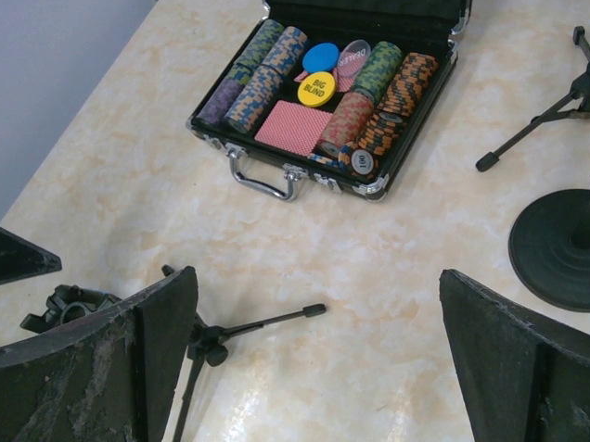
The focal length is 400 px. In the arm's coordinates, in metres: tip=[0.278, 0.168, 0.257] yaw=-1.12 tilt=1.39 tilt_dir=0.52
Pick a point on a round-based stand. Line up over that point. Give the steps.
Round-based stand: pixel (589, 280)
Spot straight below the gripper: (413, 375)
Error right in the picture ≈ 0.151 m
Error up in the picture ≈ 0.061 m
Picture right, in the arm's axes = (cos(yaw), sin(yaw)) = (cos(-1.12), sin(-1.12)) = (0.436, -0.900)
Picture up, in the arm's axes = (-sin(yaw), cos(yaw)) = (0.900, 0.436)
Move = error right × picture right + error up × picture up = 0.151 × (0.436, -0.900) + 0.061 × (0.900, 0.436) = (0.121, -0.109) m
Target = tip + move = (0.278, 0.168) + (0.121, -0.109) = (0.399, 0.059) m
Length of the move = √(0.121² + (-0.109)²) = 0.163 m
Lined up before the move (within 0.02 m)? 0.163 ≥ 0.02, so no
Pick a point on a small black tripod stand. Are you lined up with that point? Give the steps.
Small black tripod stand: pixel (206, 351)
Spot straight below the gripper: (413, 375)
Error right in the picture ≈ -0.194 m
Error up in the picture ≈ 0.026 m
Picture right, in the arm's axes = (cos(yaw), sin(yaw)) = (cos(-1.12), sin(-1.12)) = (0.436, -0.900)
Picture up, in the arm's axes = (-sin(yaw), cos(yaw)) = (0.900, 0.436)
Move = error right × picture right + error up × picture up = -0.194 × (0.436, -0.900) + 0.026 × (0.900, 0.436) = (-0.061, 0.186) m
Target = tip + move = (0.278, 0.168) + (-0.061, 0.186) = (0.217, 0.354) m
Length of the move = √((-0.061)² + 0.186²) = 0.196 m
Lined up (within 0.02 m)? 0.196 ≥ 0.02, so no
